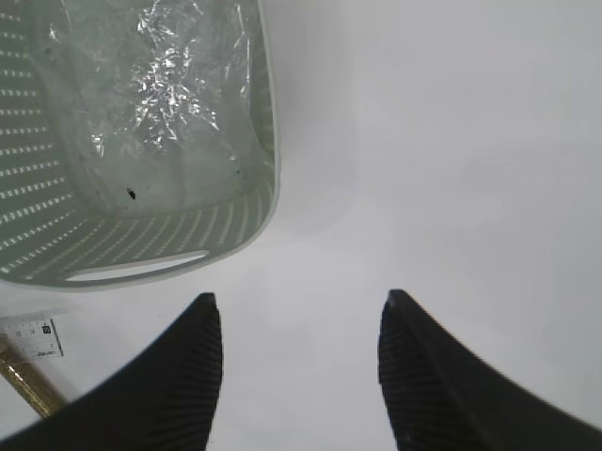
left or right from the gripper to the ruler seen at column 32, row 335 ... Left.
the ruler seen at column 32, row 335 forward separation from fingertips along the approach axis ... 6 in.
